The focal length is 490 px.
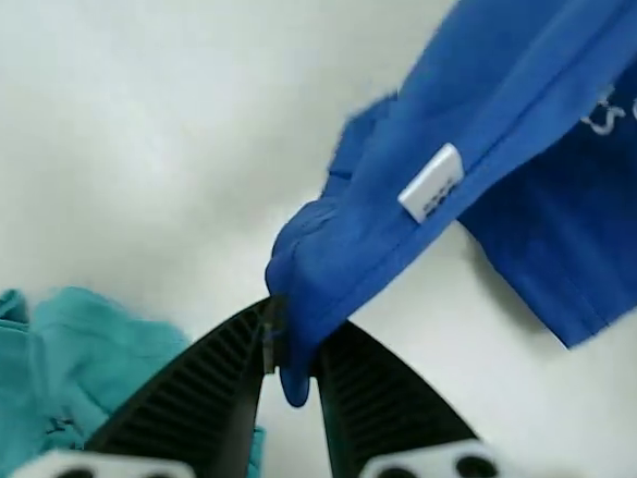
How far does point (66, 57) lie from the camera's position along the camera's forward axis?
26.3 centimetres

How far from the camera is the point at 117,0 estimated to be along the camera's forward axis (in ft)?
0.830

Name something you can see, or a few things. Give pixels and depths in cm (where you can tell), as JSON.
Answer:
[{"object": "teal shirt", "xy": [47, 360], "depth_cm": 24.4}, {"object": "small white tag", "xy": [430, 182]}]

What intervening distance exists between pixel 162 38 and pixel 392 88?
0.391ft

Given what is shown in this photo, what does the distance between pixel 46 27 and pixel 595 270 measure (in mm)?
297

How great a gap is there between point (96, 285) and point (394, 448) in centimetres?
24.1

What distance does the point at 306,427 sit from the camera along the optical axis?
0.266 meters

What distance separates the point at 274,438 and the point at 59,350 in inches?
4.76

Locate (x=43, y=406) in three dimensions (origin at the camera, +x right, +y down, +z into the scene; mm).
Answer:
(-152, 93, 272)

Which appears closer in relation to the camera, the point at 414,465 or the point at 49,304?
the point at 414,465

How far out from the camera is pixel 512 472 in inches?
2.88

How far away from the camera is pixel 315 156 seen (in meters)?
0.241

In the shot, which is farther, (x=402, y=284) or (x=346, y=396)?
(x=402, y=284)

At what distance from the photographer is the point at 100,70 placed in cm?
26.0

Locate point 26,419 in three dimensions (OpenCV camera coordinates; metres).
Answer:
(-0.171, 0.106, 0.289)

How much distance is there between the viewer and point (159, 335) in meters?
0.254

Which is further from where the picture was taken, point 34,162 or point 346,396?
point 34,162

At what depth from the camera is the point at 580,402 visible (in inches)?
9.23
